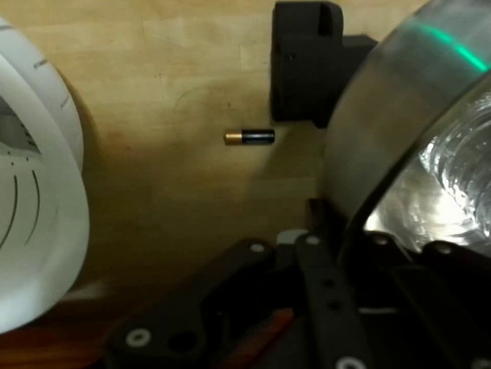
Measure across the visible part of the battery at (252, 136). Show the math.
Actual size: about 5.2 cm
Edge pixels: (223, 137), (275, 136)
Size in the image = sqrt((275 - 223)^2 + (137 - 136)^2) = 52 px
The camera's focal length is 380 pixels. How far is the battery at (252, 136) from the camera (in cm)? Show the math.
Distance from the camera = focal length * actual size / size in the image = 380 * 5.2 / 52 = 38.0 cm
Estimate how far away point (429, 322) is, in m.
0.083
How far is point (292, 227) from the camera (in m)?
0.453
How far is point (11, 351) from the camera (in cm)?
31.9
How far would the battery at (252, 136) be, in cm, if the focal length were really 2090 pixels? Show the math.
Distance from the camera = focal length * actual size / size in the image = 2090 * 5.2 / 52 = 209.0 cm
